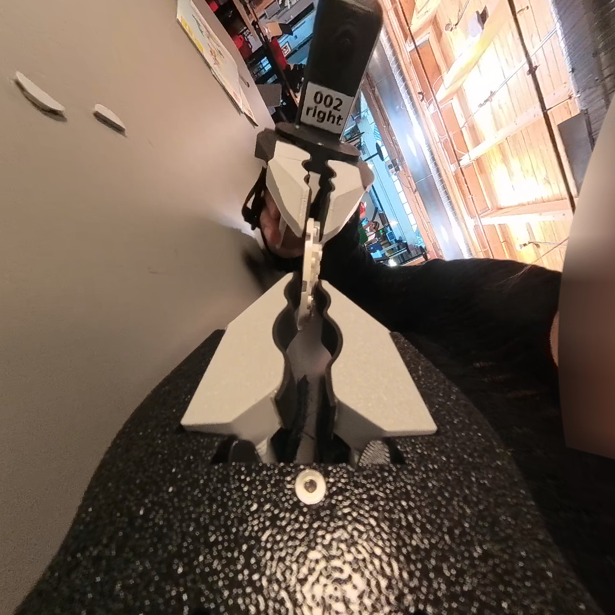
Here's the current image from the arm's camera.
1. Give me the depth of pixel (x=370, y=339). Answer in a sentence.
Measured from the camera, pixel (x=370, y=339) is 0.091m away.
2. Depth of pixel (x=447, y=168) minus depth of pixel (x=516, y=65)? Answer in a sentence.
Pixel (x=447, y=168) sits deeper in the scene than pixel (x=516, y=65), by 1.715m.
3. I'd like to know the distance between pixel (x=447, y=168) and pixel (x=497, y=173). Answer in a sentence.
Pixel (x=447, y=168) and pixel (x=497, y=173) sit about 0.834m from each other.
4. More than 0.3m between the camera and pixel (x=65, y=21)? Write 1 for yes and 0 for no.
0
